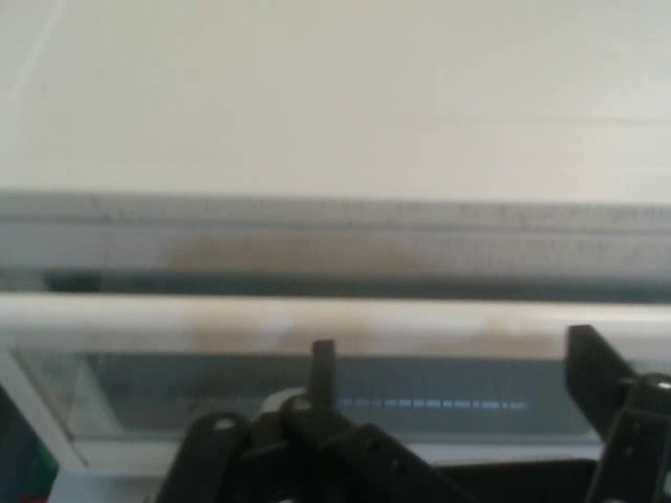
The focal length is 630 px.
How far into the scene is the point at [316, 199], counting from the camera (cm)? No need to be exact. Don't use digits.
Answer:
Twenty-five centimetres.
distance from camera to the point at [320, 199] (cm)? No need to be exact. Don't use digits.
Answer:
Twenty-five centimetres.
